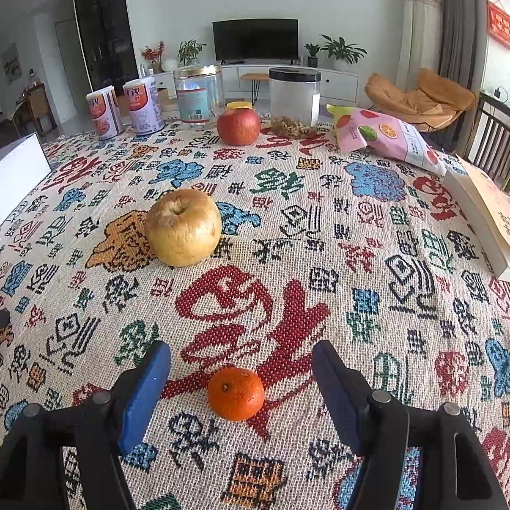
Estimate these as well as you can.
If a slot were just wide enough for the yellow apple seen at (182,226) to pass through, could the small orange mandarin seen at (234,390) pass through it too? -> yes
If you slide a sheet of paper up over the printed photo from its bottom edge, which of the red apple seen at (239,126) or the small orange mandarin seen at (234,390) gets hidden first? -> the small orange mandarin
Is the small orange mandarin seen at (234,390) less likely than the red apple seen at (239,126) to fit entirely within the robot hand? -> no
